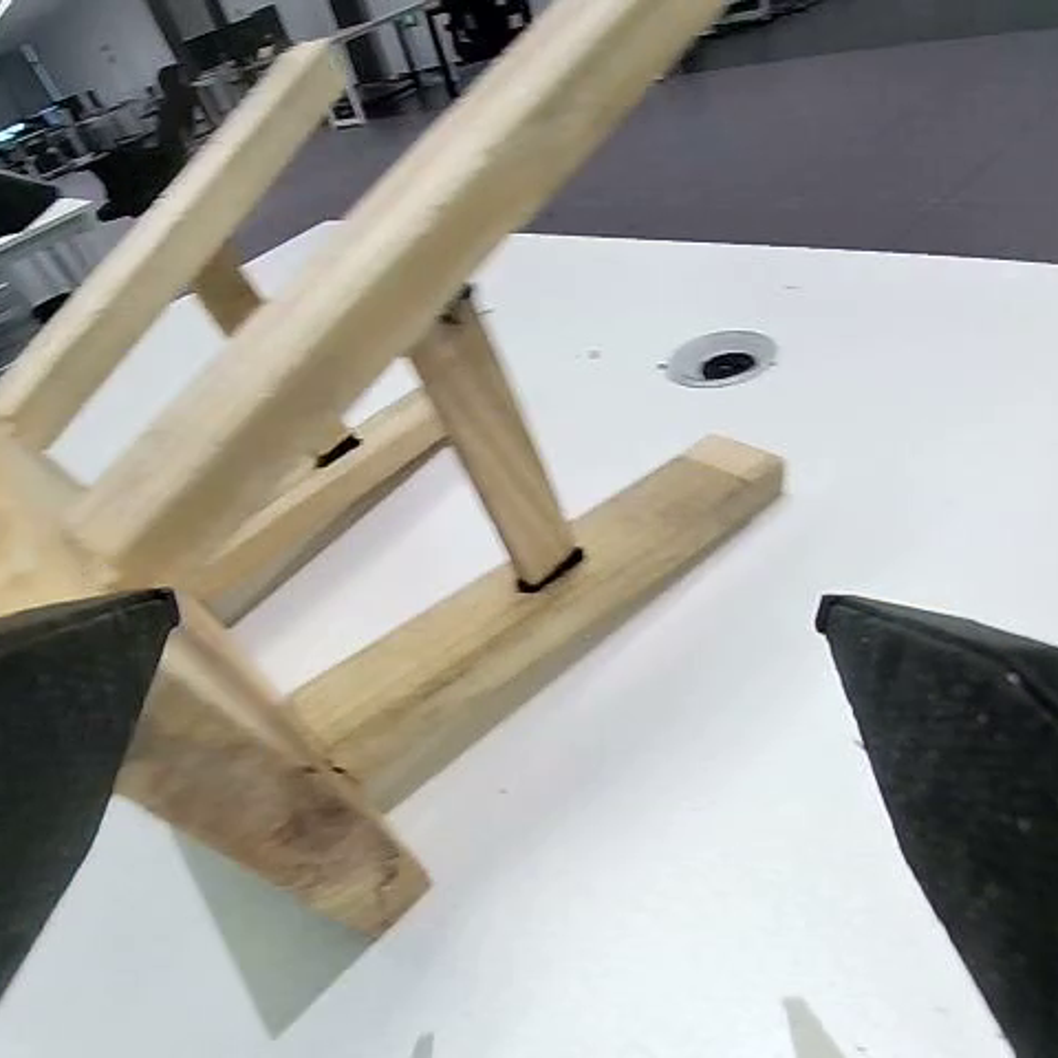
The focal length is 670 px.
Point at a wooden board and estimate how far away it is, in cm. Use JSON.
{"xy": [483, 170], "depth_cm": 14.8}
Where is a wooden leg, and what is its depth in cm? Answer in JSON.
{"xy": [457, 364], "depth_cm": 19.1}
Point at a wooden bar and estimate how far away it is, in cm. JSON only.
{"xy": [232, 170], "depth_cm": 27.5}
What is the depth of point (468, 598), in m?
0.25
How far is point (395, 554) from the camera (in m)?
0.33
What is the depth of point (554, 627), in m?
0.23
